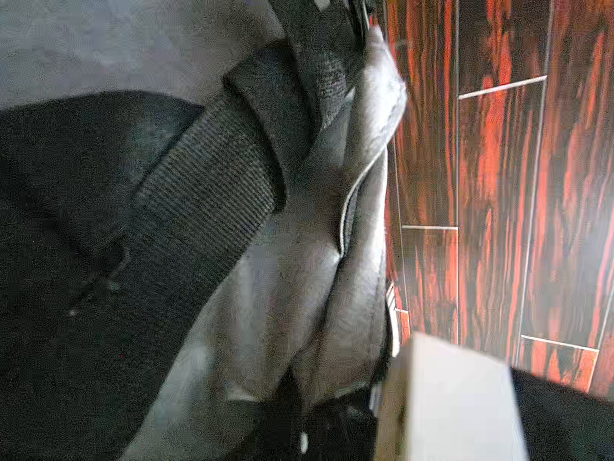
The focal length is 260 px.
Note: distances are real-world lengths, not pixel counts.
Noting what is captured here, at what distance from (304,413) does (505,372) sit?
50mm

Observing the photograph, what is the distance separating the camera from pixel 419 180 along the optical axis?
1.793ft

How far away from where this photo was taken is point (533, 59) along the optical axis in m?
0.411

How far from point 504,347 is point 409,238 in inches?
12.07

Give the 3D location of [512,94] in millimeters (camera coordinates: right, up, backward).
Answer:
(329, 206, -436)

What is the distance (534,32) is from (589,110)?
0.440 feet

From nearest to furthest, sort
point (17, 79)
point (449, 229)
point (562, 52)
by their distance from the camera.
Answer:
point (17, 79) < point (562, 52) < point (449, 229)

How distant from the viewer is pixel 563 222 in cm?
46.2

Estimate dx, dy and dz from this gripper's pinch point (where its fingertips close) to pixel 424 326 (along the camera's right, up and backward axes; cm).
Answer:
(30.6, -18.2, -59.3)

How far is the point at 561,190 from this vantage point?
0.448m

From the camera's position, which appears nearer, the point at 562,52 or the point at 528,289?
the point at 562,52

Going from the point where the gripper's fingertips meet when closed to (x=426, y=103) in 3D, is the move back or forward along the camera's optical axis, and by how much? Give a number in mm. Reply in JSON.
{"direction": "forward", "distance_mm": 397}

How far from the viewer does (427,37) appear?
1.496 feet

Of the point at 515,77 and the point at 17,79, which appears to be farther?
the point at 515,77

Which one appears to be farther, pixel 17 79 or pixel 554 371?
pixel 554 371

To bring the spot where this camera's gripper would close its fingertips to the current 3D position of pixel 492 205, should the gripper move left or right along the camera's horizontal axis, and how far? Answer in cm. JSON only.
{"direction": "right", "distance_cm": 34.9}

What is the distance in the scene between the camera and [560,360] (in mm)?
559

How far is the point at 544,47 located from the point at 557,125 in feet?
0.361

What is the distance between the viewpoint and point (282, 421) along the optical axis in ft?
0.226

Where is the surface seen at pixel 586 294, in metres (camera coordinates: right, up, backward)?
(0.494, -0.106, -0.489)

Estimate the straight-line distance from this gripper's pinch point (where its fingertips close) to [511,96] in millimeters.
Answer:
541

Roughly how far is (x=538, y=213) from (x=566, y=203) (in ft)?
0.120

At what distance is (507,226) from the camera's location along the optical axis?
19.88 inches

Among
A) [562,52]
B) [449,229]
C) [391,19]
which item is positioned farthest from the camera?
[449,229]

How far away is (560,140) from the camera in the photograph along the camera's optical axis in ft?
1.404

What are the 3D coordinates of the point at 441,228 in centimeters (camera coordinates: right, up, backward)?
(28.2, 0.5, -56.4)

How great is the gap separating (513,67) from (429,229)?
11.41 inches
